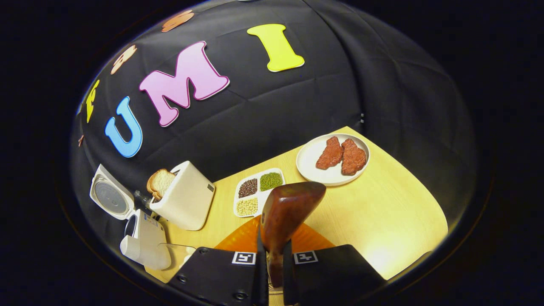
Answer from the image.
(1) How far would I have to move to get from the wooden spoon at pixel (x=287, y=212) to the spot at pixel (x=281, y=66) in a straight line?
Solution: 55.6 centimeters.
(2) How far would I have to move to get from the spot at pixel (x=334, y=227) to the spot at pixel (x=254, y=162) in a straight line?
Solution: 47.5 centimeters.
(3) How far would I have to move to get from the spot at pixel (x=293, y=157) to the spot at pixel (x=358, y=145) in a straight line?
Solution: 20.9 centimeters.
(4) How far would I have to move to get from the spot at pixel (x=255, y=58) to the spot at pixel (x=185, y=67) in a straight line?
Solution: 27.4 centimeters.
